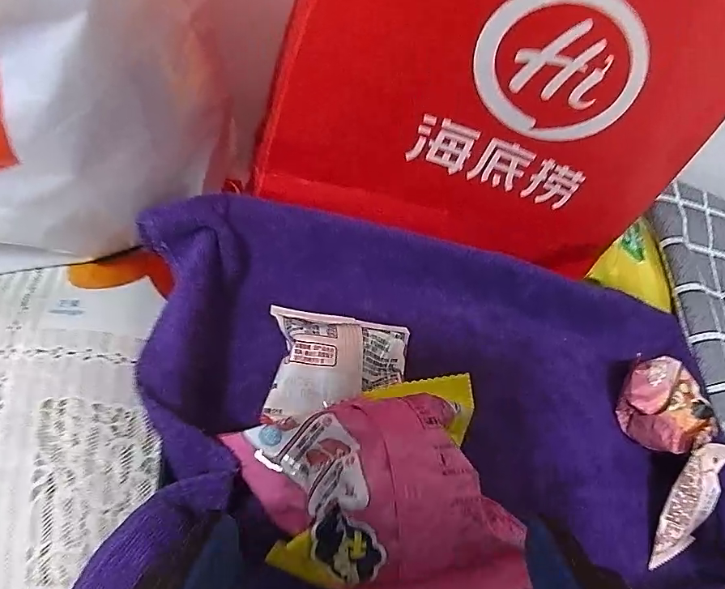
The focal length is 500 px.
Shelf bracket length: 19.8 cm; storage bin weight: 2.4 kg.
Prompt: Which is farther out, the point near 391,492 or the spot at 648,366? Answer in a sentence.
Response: The more distant is the spot at 648,366.

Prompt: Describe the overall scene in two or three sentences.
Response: Several wrapped snack packets lie on a piece of soft fabric, with a larger pink one at the front near the gripper. Behind the fabric stand a printed carrier bag and a white bag, and a lacy white cloth is visible on the left.

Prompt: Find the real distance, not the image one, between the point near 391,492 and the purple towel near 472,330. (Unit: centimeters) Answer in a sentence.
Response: That's roughly 15.7 centimeters.

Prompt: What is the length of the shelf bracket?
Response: The shelf bracket is 19.8 cm long.

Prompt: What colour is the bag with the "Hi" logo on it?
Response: Red, with white printing.

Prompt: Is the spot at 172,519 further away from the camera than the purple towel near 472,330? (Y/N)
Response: N

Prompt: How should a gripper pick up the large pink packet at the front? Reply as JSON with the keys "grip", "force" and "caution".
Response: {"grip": "close the jaws on opposite sides of the packet", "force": "gentle", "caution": "avoid crushing the contents or catching the fabric underneath"}

